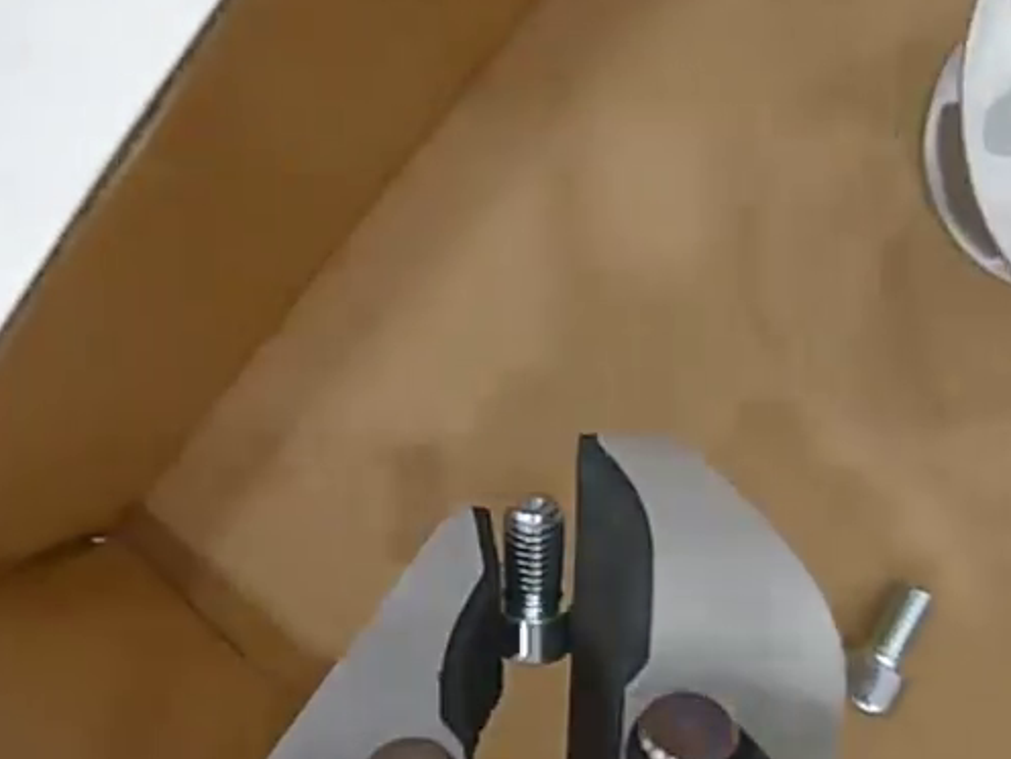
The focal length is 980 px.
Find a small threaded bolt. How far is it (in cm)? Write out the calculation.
Position in the image: (530, 566)
Edge pixels: (533, 496), (536, 664)
Size in the image = sqrt((536 - 533)**2 + (664 - 496)**2) = 168 px
Real size ~ 2.0 cm
Depth = focal length * real size / size in the image = 980 * 2.0 / 168 = 11.7 cm
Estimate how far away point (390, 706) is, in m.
0.094
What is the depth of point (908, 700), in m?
0.174
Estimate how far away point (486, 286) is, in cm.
16.5
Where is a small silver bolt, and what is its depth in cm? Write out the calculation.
Position in the image: (875, 678)
Edge pixels: (862, 710), (907, 583)
Size in the image = sqrt((907 - 862)**2 + (710 - 583)**2) = 135 px
Real size ~ 2.3 cm
Depth = focal length * real size / size in the image = 980 * 2.3 / 135 = 16.7 cm
